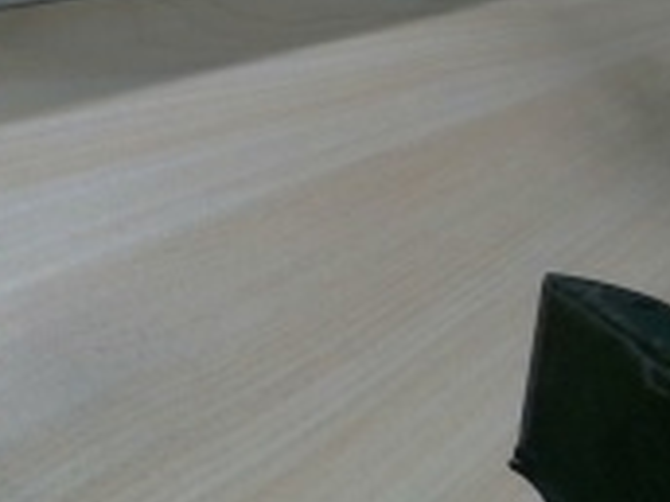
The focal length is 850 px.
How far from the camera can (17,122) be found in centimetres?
18.0

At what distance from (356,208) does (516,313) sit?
2.30 inches

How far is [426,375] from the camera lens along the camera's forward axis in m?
0.222

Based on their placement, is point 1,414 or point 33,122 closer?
point 1,414

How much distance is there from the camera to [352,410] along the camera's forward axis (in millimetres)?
200

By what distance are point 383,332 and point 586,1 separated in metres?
0.279

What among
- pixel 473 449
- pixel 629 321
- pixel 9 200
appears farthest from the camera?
pixel 473 449

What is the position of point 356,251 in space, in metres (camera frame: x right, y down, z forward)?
(0.005, 0.000, 0.231)

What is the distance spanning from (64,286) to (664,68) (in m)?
0.366

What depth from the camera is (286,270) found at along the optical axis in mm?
210

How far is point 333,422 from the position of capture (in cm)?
19.4

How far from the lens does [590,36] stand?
415mm

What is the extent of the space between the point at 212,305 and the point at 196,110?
0.059m

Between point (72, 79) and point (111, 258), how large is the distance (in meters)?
0.050

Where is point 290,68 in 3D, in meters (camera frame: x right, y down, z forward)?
(-0.014, -0.055, 0.257)

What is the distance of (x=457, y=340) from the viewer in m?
0.238

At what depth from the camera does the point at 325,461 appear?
0.613ft

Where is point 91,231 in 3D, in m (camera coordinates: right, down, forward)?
(-0.053, -0.004, 0.178)

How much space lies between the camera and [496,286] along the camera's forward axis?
0.263 metres

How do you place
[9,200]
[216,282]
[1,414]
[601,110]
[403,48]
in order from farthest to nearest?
[601,110]
[403,48]
[216,282]
[9,200]
[1,414]

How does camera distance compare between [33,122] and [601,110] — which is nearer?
[33,122]

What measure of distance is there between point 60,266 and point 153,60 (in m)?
0.075

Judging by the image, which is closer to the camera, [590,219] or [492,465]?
[492,465]
